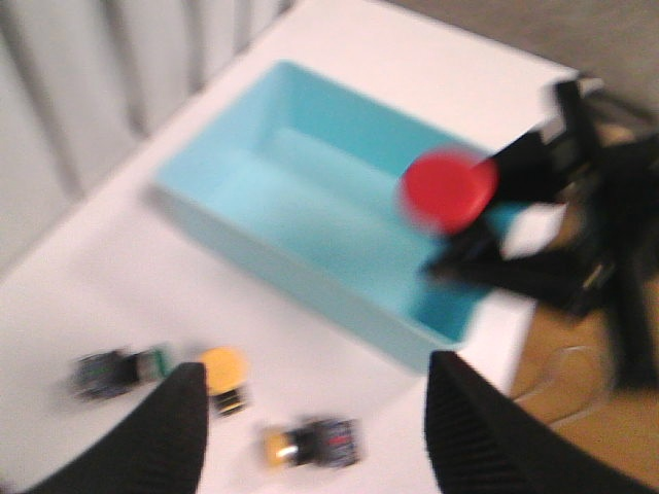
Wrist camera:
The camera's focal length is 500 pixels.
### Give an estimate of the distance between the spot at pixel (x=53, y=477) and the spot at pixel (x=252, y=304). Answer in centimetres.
Around 44.4 cm.

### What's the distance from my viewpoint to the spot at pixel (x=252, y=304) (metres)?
Around 0.509 m.

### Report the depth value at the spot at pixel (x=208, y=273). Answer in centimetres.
Around 52.3 cm.

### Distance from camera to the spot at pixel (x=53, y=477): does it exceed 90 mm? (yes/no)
No.

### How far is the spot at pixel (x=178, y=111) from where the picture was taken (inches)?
Around 24.8 in.

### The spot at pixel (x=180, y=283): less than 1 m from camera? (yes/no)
Yes.

